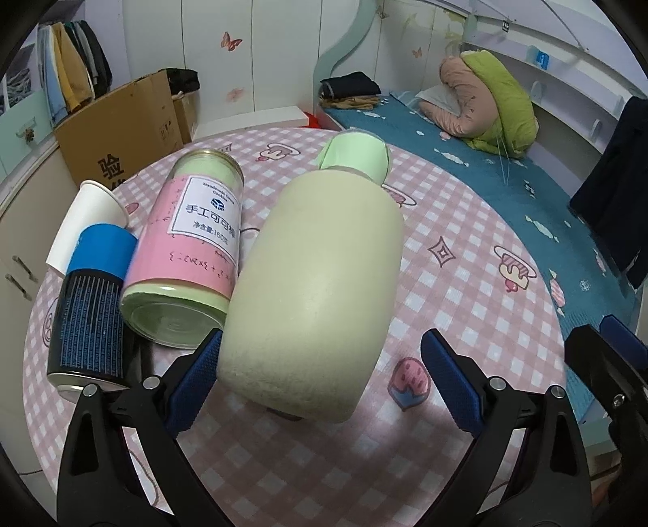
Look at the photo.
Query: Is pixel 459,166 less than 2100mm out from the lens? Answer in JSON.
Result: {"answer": true}
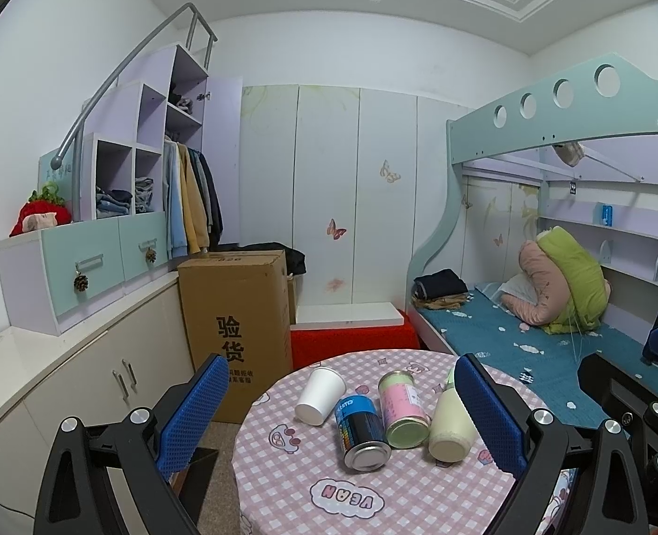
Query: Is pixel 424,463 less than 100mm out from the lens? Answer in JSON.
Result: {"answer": false}
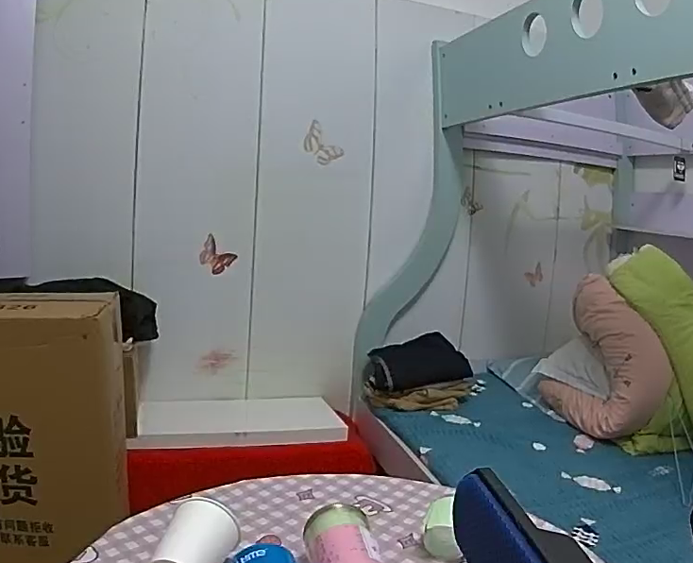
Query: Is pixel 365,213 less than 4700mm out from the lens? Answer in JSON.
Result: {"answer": true}
